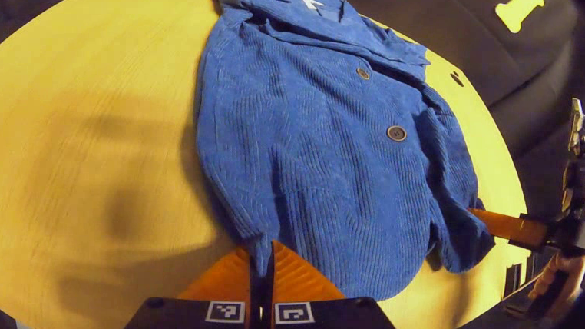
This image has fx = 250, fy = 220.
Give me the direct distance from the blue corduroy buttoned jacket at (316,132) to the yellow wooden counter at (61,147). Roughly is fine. I get 9 in.
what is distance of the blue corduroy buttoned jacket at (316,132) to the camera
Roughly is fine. Close to 9 in.
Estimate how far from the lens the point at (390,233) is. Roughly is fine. 7 in or so.
